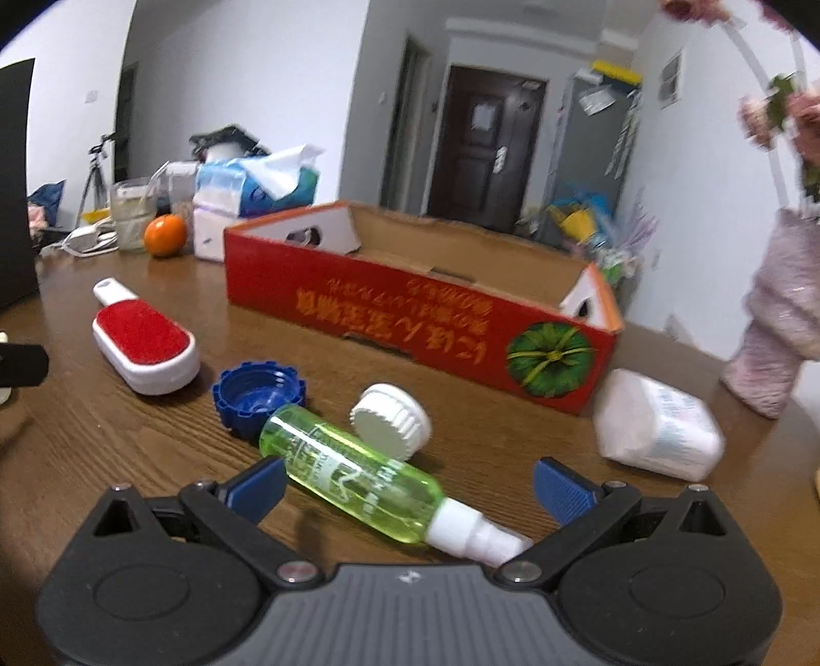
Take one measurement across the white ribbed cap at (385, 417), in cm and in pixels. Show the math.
Physical size ≈ 4.0 cm
Edge pixels: (359, 400), (426, 444)
Size in the image = √((426 − 359)² + (444 − 400)²) = 80 px
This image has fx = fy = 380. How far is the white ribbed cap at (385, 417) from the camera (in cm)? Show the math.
Distance from the camera = focal length × physical size / size in the image = 380 × 4.0 / 80 = 19.0 cm
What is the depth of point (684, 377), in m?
0.352
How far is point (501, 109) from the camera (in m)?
3.570
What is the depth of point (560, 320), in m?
0.228
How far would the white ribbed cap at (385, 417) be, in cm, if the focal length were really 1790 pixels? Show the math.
Distance from the camera = focal length × physical size / size in the image = 1790 × 4.0 / 80 = 89.5 cm
